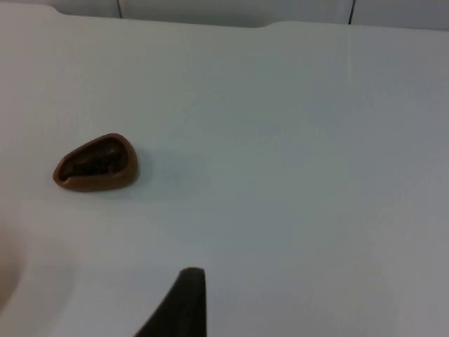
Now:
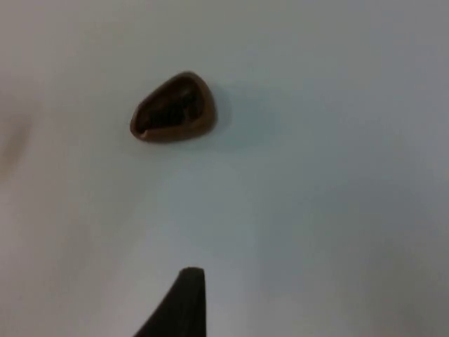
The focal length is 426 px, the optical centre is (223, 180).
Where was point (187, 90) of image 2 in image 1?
[113, 149]
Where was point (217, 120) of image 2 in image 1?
[139, 175]
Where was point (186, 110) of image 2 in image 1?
[110, 166]
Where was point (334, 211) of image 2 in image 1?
[238, 256]
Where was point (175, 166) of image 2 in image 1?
[93, 213]
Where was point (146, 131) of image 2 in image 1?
[70, 178]
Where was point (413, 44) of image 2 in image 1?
[304, 131]
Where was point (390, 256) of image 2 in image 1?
[284, 294]
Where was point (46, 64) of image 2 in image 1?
out of view
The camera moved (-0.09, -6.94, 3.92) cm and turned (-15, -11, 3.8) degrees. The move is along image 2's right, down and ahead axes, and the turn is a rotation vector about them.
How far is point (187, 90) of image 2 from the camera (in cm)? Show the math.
In image 1: (113, 149)
Lens distortion: small
With the camera's turn undone = (113, 149) rotated by (15, 11, -3.8) degrees = (188, 40)
Shift in y = 40 - 90 = -50 px
Pixels from centre = 40 - 180 = -140 px
Depth = (focal length * move down - pixels from centre * move ahead) / shift = (426 * (-6.94) - (-140) * 3.92) / (-50) = (-2956.44 - (-548.8)) / (-50) = -2407.64 / (-50) = 48.2 cm
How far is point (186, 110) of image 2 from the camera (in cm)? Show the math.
In image 1: (110, 166)
Lens distortion: small
With the camera's turn undone = (110, 166) rotated by (15, 11, -3.8) degrees = (187, 58)
Shift in y = 58 - 110 = -52 px
Pixels from centre = 58 - 180 = -122 px
Depth = (focal length * move down - pixels from centre * move ahead) / shift = (426 * (-6.94) - (-122) * 3.92) / (-52) = (-2956.44 - (-478.24)) / (-52) = -2478.2 / (-52) = 47.7 cm
